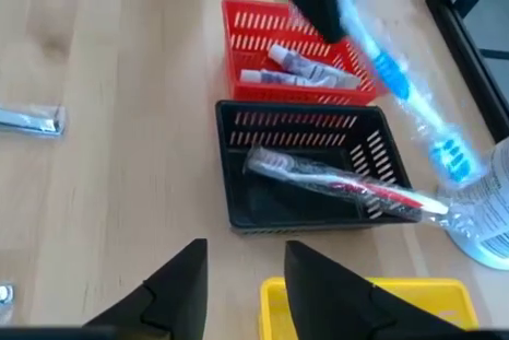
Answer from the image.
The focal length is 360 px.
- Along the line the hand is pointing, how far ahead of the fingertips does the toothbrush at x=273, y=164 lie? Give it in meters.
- Roughly 0.197 m
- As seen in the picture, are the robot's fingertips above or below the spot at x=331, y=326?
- Above
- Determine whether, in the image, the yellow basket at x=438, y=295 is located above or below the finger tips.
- Below
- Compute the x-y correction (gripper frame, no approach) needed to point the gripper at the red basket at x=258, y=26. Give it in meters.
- Right 0.032 m; up 0.091 m
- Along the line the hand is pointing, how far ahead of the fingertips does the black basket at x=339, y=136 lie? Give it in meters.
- Roughly 0.234 m
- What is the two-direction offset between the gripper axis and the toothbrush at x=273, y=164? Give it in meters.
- Right 0.037 m; down 0.026 m
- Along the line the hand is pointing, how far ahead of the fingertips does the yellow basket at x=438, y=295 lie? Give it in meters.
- Roughly 0.122 m
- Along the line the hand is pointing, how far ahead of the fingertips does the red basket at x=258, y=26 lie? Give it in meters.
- Roughly 0.315 m
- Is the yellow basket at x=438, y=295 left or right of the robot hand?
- Right
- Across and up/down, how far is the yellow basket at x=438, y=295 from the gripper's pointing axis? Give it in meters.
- Right 0.153 m; down 0.105 m
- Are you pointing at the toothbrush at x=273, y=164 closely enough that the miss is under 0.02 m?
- No
